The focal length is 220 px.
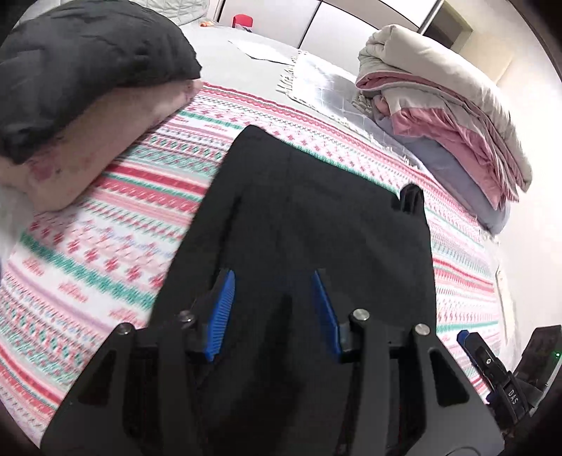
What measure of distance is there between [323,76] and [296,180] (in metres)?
0.74

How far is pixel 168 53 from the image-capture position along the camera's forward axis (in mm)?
178

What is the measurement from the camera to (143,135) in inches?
10.52

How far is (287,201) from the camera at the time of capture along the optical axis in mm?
258

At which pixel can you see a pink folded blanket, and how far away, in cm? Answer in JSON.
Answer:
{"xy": [126, 120], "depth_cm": 19.6}

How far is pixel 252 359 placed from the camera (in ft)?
0.52

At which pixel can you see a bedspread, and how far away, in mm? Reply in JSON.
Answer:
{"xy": [116, 228], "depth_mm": 188}

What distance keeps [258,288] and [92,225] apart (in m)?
0.20

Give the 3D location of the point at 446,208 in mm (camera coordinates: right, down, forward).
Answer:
(592, -53, 558)

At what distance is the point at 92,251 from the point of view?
165mm

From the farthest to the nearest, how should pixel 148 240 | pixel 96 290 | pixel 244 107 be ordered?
1. pixel 244 107
2. pixel 148 240
3. pixel 96 290

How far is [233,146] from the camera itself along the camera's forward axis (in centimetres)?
28.9

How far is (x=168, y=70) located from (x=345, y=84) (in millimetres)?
851

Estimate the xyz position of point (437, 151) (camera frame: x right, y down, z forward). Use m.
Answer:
(0.543, -0.243, 0.531)

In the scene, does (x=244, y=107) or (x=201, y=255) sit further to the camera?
(x=244, y=107)

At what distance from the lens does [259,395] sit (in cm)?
14.0

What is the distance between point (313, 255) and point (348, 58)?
2.10 meters

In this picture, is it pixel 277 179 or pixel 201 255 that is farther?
pixel 277 179

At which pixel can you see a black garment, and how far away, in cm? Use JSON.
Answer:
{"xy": [316, 218], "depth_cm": 25.8}

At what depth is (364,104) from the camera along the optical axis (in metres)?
0.62
